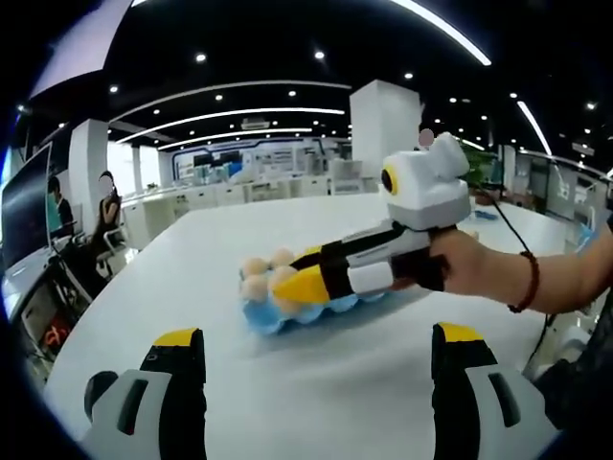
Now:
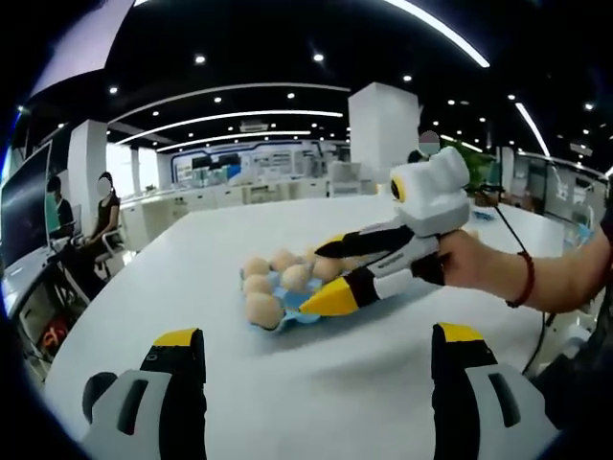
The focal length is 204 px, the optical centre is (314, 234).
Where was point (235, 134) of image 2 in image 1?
[236, 132]
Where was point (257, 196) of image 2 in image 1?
[258, 194]
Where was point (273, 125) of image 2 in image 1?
[275, 122]
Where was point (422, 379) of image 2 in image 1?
[421, 383]
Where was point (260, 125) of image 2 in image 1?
[261, 122]
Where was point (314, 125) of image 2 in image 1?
[316, 122]
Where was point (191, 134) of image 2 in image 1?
[192, 132]
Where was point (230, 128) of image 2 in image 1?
[231, 126]
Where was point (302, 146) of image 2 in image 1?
[303, 143]
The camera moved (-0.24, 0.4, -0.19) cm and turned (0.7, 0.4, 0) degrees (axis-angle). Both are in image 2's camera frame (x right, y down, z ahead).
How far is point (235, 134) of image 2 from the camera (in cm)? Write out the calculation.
Match in image 1: (236, 132)
Lens distortion: too large to triangulate
Depth by eye ≈ 540.5 cm
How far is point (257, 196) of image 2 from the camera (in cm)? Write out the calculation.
Match in image 1: (258, 194)
Lens distortion: small
Corrected for the turn = (258, 194) rotated by (-0.7, -0.4, 0) degrees = (257, 197)
Disparity in y = 197 − 196 = 1 px, too small to triangulate
Depth by eye ≈ 288.0 cm
